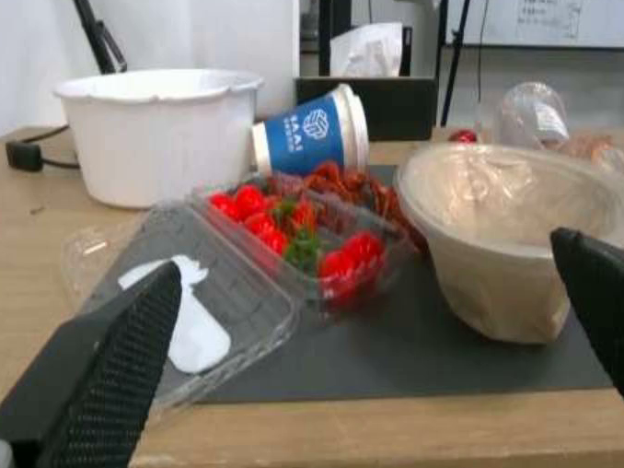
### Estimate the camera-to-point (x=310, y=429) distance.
Approximately 21 cm

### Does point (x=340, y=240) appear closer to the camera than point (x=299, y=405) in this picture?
No

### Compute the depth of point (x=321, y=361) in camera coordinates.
Approximately 25 cm

